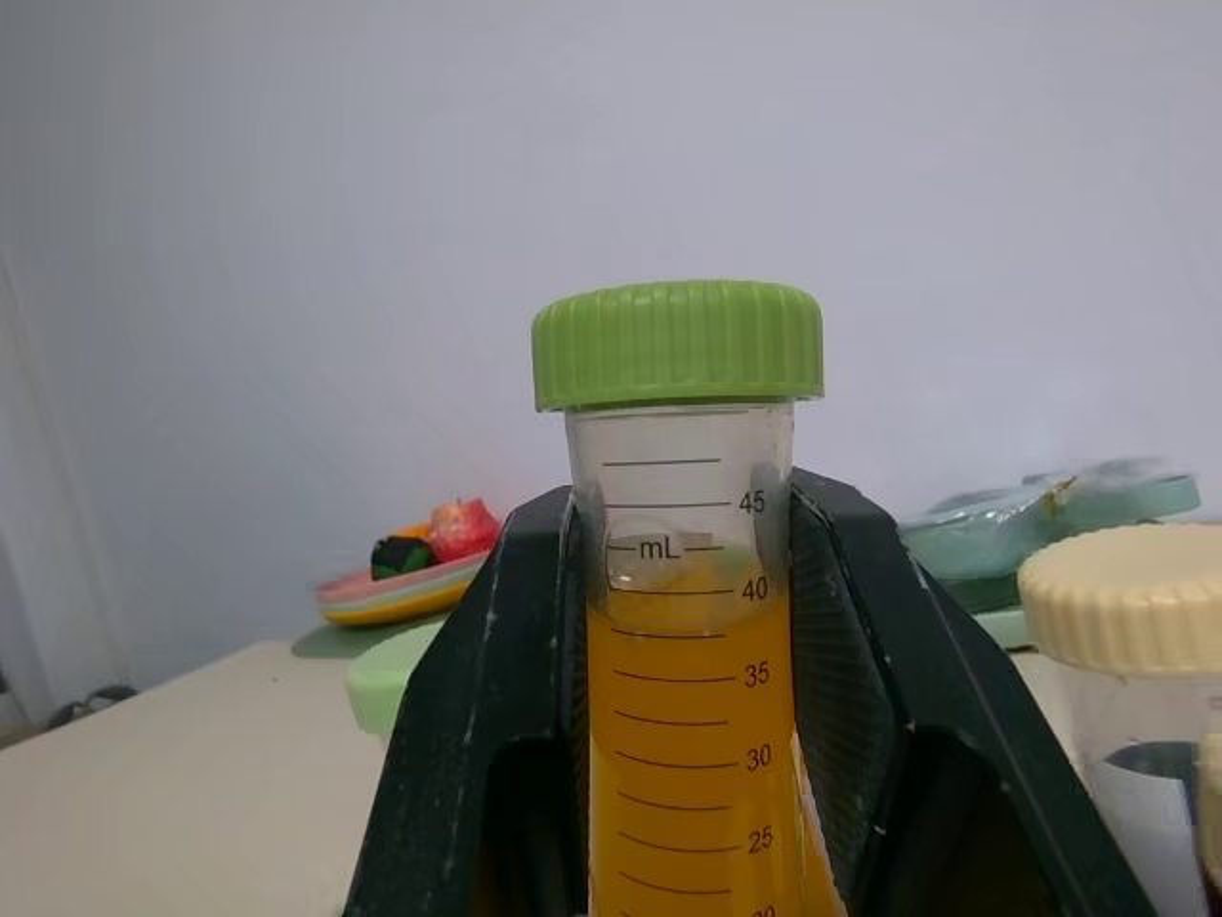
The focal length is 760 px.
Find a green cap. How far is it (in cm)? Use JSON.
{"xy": [676, 339], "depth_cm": 7.3}
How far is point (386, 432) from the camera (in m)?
0.848
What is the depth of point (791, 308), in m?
0.077
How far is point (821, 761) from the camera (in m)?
0.079
